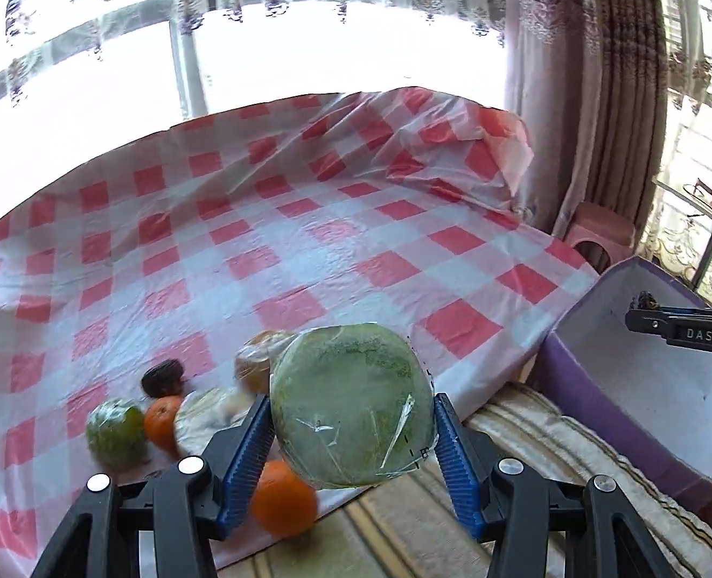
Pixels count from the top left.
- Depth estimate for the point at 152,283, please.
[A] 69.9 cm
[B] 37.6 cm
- B
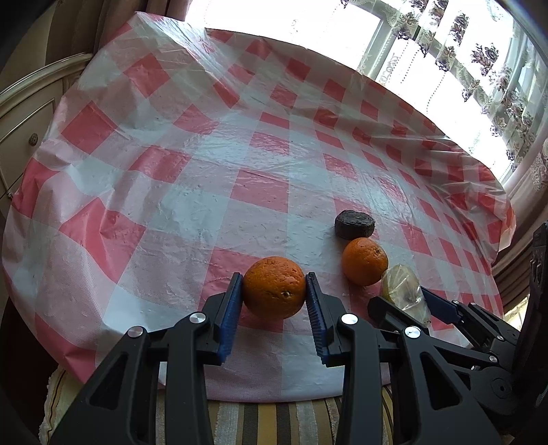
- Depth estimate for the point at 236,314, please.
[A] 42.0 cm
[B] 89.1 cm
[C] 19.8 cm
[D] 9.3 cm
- D
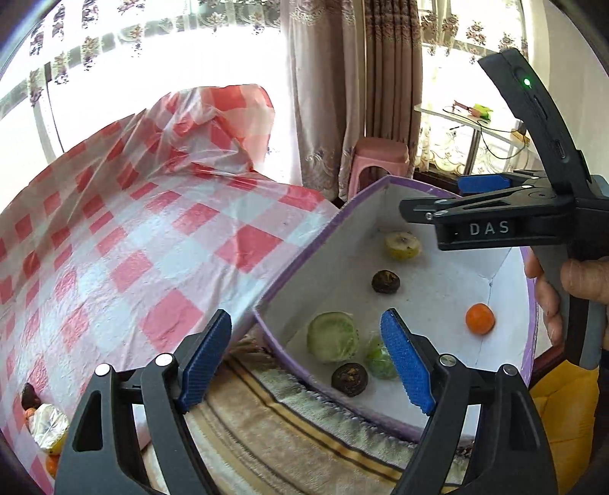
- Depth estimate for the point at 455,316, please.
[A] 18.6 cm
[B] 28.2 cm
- B
